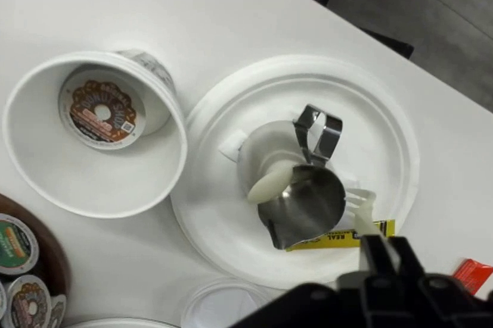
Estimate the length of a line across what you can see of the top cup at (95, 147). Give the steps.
Physical size ~ 9.1 cm
Edges: (95, 52), (95, 217)
Size in the image = 217 - 52 = 165 px
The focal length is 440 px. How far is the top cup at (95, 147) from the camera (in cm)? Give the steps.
Depth = focal length * physical size / size in the image = 440 * 9.1 / 165 = 24.3 cm
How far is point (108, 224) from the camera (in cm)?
39.1
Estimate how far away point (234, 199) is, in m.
0.397
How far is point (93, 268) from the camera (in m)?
0.408
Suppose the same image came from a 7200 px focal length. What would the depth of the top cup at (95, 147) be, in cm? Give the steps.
Depth = focal length * physical size / size in the image = 7200 * 9.1 / 165 = 397.1 cm
